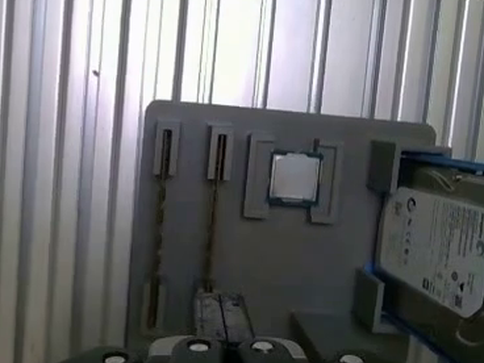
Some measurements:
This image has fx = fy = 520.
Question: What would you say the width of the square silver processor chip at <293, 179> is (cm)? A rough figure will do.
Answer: 3 centimetres.

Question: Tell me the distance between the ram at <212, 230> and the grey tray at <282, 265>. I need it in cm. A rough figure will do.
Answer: 6 centimetres.

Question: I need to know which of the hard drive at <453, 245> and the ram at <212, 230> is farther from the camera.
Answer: The ram.

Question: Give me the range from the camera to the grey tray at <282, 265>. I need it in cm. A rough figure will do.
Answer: 37 centimetres.

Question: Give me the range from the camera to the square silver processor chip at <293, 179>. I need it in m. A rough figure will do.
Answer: 0.35 metres.

